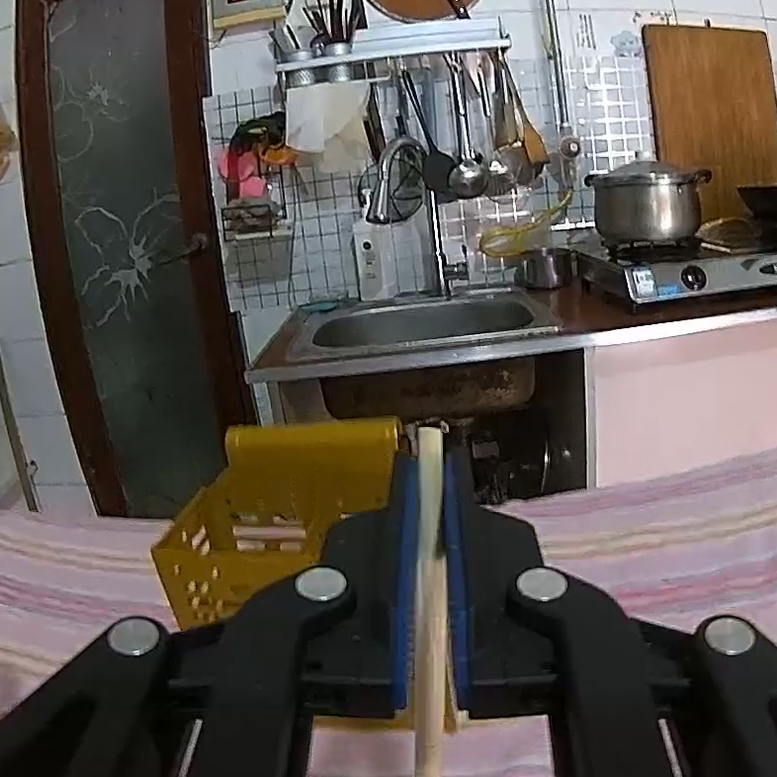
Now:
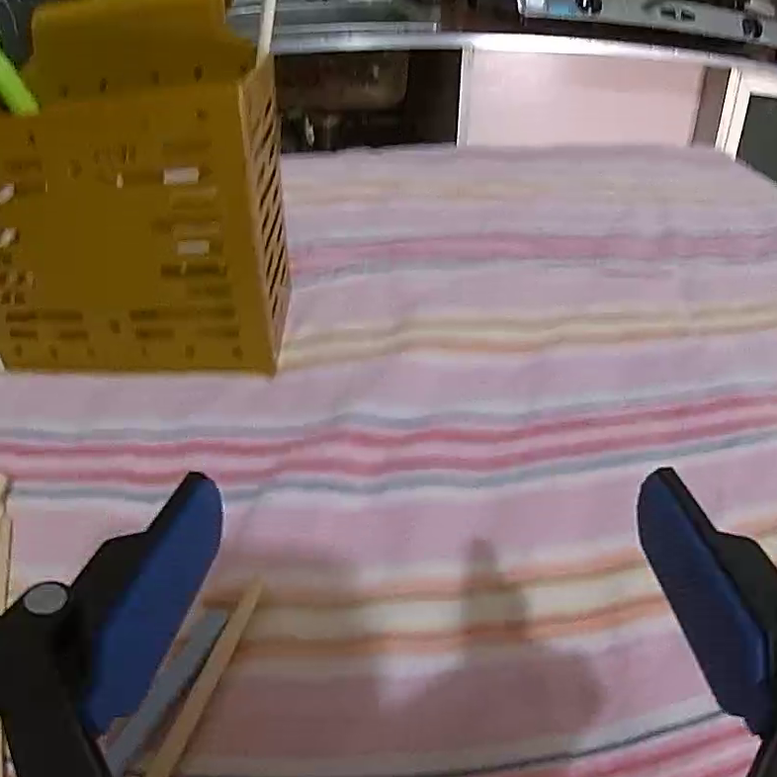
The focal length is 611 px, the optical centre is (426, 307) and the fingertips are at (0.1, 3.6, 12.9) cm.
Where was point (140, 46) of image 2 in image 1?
[324, 472]
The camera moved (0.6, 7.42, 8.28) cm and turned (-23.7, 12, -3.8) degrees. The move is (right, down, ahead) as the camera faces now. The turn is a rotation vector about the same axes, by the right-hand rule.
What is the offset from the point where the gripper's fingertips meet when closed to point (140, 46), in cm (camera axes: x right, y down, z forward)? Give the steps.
In image 1: (324, 472)
Lens distortion: too large to triangulate
Depth by eye: about 25.2 cm
Right of the camera: about -13.8 cm
Down from the camera: about -12.6 cm
Offset = (right, down, depth) - fingertips = (-13.8, -12.6, 25.2) - (0.1, 3.6, 12.9) = (-13.9, -16.2, 12.3) cm
Would the fingertips close on that exact spot? no
